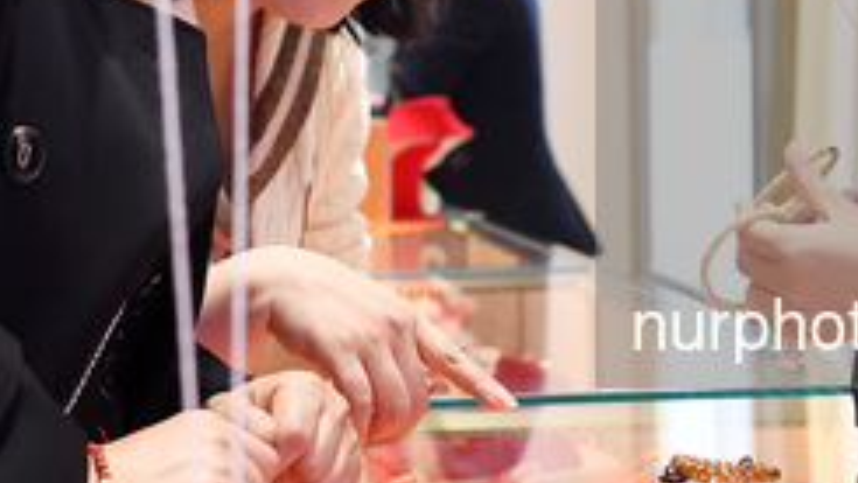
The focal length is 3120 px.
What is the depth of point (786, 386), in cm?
126.3
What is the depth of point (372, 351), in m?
1.172
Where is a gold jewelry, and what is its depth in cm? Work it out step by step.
Location: (761, 215)
Edges: (702, 288), (828, 148)
Apparent span = √((828 − 702)² + (288 − 148)²) = 188 px
Real span ≈ 6.8 cm
Depth = focal length × real span / apparent span = 3120 × 6.8 / 188 = 112.9 cm
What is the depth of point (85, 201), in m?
0.996
